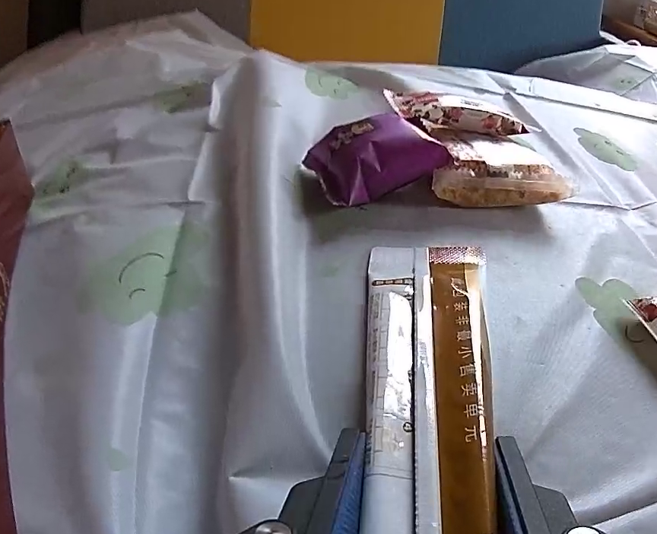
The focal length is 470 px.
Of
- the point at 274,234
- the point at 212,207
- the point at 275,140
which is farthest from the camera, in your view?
the point at 275,140

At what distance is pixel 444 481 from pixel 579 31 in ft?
3.368

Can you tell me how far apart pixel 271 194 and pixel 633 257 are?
172 mm

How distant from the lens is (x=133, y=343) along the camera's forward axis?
150 mm

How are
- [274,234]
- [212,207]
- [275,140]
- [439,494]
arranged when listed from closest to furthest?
[439,494] → [274,234] → [212,207] → [275,140]

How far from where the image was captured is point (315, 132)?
261 mm

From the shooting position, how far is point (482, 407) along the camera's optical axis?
0.114 m

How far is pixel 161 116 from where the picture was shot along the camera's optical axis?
0.956 ft

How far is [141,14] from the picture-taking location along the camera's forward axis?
0.778 metres

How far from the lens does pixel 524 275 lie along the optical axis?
0.576ft

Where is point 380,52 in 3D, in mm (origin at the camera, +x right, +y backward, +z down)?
(84, -843, -419)

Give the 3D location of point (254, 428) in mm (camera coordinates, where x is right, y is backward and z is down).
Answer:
(-21, -121, 43)

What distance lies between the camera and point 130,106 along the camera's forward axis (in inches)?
12.56

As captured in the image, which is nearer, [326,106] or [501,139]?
[501,139]

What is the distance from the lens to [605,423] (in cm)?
12.1

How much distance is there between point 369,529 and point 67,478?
8.8 cm

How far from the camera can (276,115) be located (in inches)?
9.94

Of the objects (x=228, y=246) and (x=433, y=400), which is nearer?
(x=433, y=400)

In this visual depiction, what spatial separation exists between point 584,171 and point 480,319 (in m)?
0.182

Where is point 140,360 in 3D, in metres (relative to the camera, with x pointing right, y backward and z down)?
(-0.064, -0.145, 0.029)

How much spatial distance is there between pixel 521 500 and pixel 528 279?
11.0cm

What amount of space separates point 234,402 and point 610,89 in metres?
0.872

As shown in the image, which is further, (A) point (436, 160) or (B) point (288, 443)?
(A) point (436, 160)
